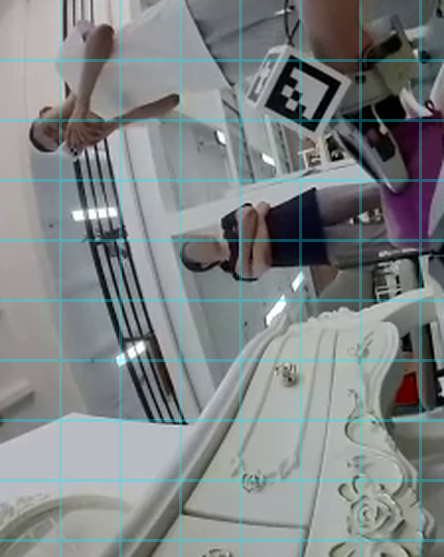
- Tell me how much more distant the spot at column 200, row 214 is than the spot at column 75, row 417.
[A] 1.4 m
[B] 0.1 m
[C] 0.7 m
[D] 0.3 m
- [A]
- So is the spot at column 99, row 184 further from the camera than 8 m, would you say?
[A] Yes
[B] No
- [B]
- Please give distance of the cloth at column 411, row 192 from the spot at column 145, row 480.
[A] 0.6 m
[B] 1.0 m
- [B]
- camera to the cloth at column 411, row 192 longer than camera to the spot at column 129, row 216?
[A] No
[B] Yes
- [A]
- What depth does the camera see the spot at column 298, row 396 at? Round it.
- 0.4 m
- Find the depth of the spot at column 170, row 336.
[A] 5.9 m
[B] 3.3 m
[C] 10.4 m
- [B]
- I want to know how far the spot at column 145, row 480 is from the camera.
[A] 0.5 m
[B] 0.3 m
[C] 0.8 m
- [C]
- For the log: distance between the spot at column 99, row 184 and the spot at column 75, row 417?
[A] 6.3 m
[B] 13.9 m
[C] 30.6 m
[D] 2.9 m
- [D]
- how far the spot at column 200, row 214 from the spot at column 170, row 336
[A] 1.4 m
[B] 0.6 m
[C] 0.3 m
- [A]
